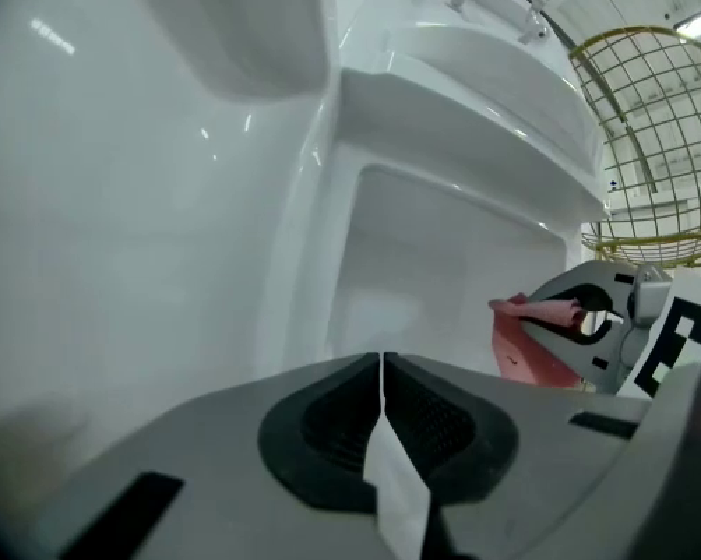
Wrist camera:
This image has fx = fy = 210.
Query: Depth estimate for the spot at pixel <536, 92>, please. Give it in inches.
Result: Approximately 2.9 inches
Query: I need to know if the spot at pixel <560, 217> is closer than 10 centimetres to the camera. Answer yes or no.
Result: No
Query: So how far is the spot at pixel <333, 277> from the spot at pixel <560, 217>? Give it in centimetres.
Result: Approximately 23.0 centimetres
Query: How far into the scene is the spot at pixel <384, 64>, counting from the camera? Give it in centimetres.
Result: Approximately 7.9 centimetres
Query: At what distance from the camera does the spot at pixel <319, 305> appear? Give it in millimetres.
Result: Approximately 125 millimetres
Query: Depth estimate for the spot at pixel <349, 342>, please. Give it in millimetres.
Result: Approximately 294 millimetres
